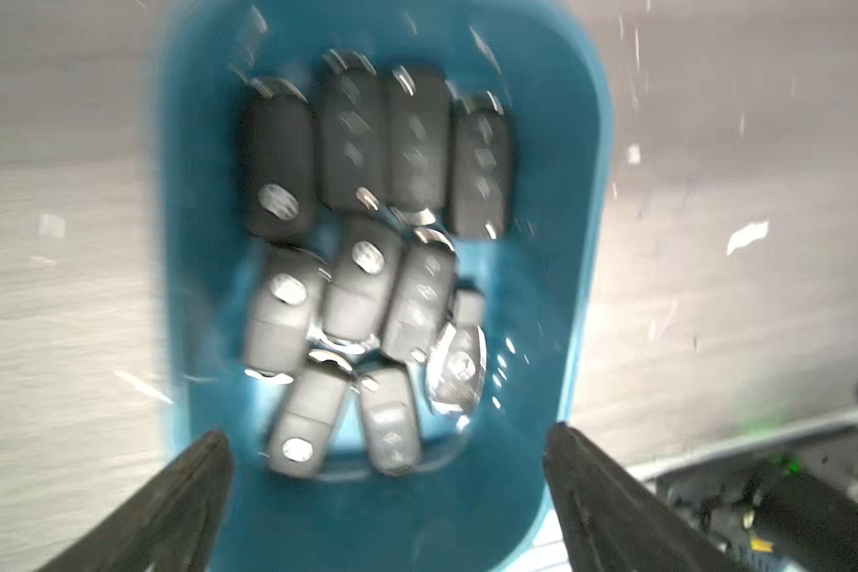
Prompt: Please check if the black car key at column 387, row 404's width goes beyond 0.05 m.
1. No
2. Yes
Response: 1

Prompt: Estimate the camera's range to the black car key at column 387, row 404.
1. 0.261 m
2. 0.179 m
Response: 2

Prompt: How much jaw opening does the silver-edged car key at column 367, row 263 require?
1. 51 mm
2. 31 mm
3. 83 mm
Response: 2

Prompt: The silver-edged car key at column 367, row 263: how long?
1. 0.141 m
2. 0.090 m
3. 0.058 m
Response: 3

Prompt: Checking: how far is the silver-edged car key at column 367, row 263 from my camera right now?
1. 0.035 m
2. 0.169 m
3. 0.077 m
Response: 2

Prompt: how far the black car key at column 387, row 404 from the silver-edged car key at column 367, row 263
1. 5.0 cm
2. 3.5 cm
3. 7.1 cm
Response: 3

